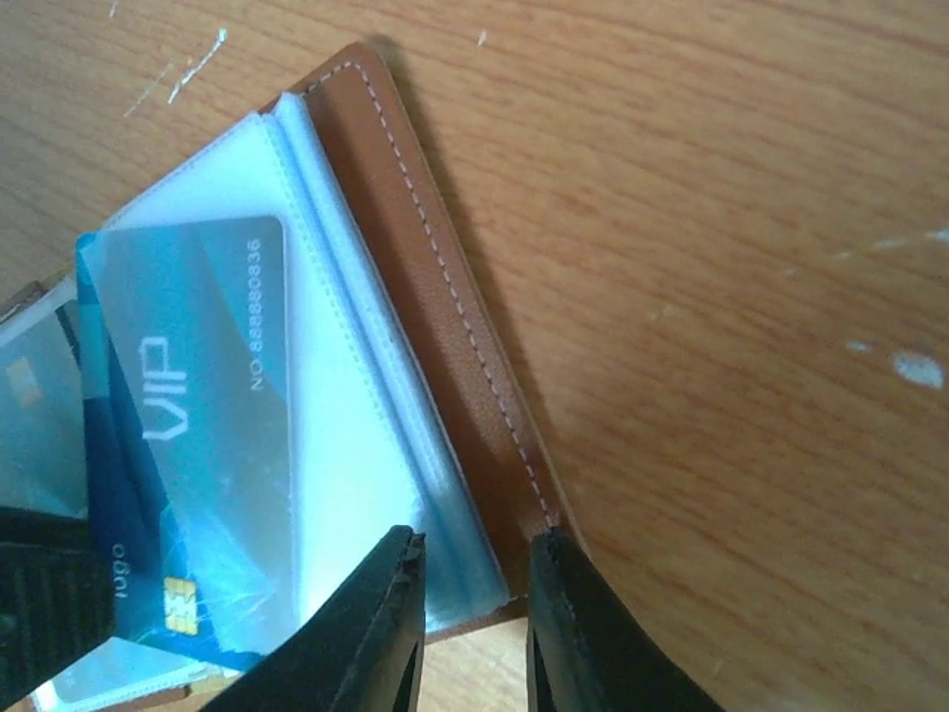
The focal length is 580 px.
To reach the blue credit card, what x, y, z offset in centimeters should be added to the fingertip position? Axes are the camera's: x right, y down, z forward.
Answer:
[-5.7, -4.2, 1.4]
